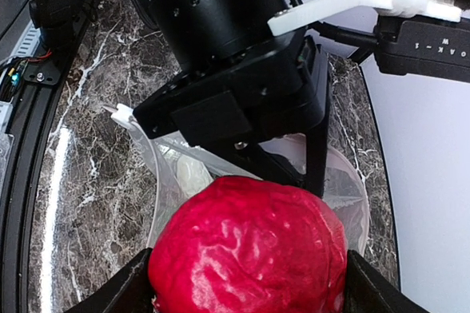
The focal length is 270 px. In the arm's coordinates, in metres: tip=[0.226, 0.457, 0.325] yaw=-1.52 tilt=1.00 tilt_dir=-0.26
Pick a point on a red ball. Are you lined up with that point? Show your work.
Red ball: at (252, 248)
Going straight down, the gripper lands at: (249, 266)
Gap right in the picture ~ -0.011 m
Gap up in the picture ~ 0.006 m
Picture right, in the arm's axes = (cos(yaw), sin(yaw)) = (cos(-1.52), sin(-1.52)) = (0.051, -0.999)
Picture up, in the arm's axes = (-sin(yaw), cos(yaw)) = (0.999, 0.051)
Move = gap right * picture right + gap up * picture up = -0.011 * (0.051, -0.999) + 0.006 * (0.999, 0.051) = (0.005, 0.011) m
Goal = tip + move = (0.226, 0.457) + (0.005, 0.011) = (0.231, 0.468) m
Distance to move = sqrt(0.005**2 + 0.011**2) = 0.012 m
Lined up (within 0.02 m)? 0.012 < 0.02, so yes
